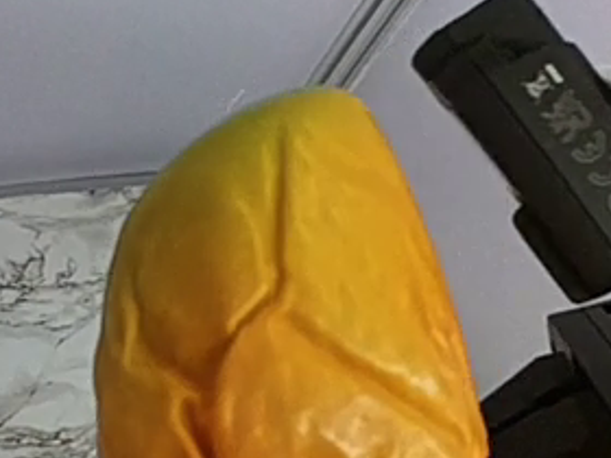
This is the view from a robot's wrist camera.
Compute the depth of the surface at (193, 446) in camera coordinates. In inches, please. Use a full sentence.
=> The surface at (193, 446) is at a depth of 2.6 inches.
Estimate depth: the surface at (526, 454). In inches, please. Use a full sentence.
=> From the viewpoint of this photo, the surface at (526, 454) is 5.1 inches away.
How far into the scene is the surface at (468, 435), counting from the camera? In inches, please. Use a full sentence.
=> The scene depth at the surface at (468, 435) is 2.8 inches.
